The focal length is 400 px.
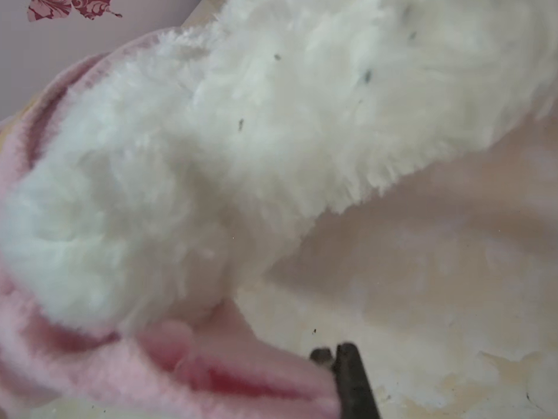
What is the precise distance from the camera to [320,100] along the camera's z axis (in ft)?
0.265

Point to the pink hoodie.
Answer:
(177, 373)

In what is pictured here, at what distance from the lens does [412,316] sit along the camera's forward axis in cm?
22.9

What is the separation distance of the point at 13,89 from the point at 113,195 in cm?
72.2

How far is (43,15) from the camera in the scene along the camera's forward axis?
0.672m

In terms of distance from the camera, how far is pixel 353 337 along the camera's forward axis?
9.75 inches

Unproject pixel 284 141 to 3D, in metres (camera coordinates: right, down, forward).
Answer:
(0.002, -0.015, 0.089)

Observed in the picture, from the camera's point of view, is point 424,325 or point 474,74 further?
point 424,325

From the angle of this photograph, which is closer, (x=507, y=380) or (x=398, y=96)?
(x=398, y=96)

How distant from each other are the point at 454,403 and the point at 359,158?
0.541ft

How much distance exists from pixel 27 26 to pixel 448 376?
2.490 ft

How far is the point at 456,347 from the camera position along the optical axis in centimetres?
20.8

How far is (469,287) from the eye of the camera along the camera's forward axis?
8.44 inches

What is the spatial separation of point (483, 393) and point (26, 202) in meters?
0.198

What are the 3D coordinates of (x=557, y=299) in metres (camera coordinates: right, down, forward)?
(0.136, 0.041, 0.185)

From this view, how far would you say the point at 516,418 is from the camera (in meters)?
0.180

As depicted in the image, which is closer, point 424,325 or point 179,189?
point 179,189

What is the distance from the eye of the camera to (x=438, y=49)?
0.063 m
